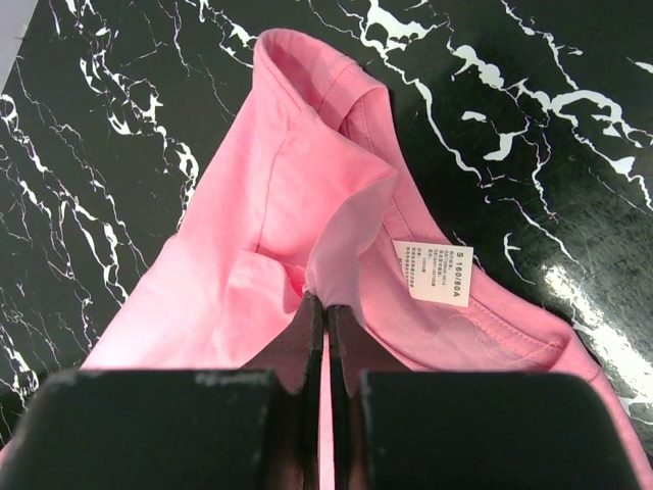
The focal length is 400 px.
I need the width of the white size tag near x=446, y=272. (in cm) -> ~3.4 cm
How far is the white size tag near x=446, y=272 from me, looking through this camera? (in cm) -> ~20.4 cm
